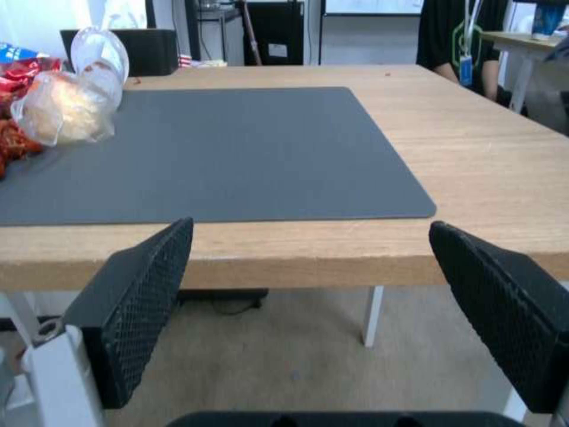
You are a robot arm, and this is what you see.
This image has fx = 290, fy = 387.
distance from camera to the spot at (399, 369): 960 millimetres
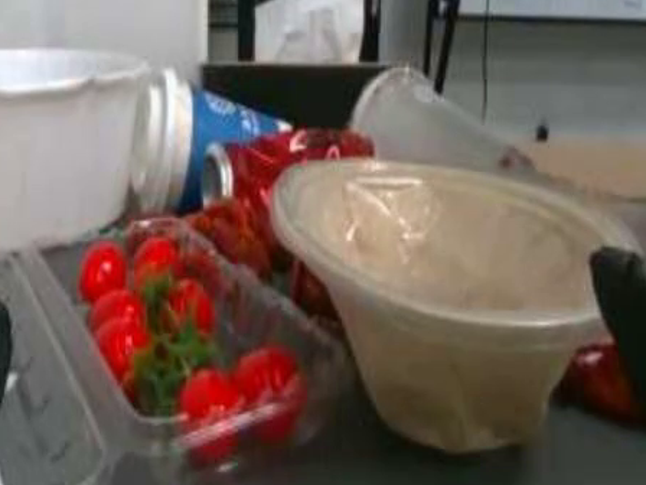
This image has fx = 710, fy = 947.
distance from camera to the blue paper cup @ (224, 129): 515 millimetres
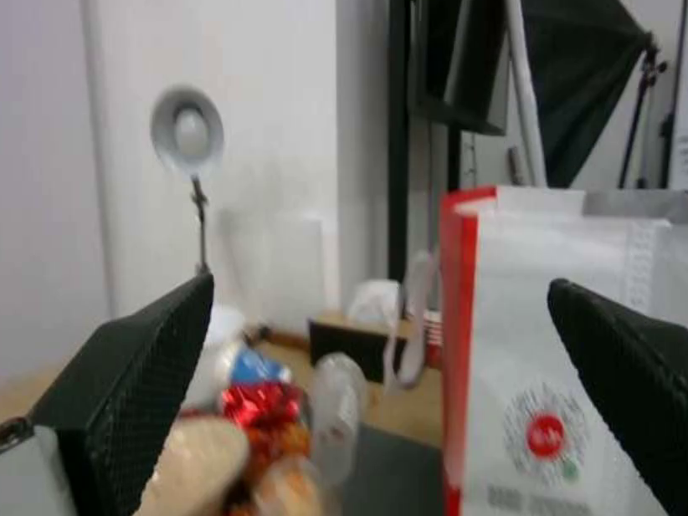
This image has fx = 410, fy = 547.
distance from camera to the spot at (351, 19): 879 millimetres
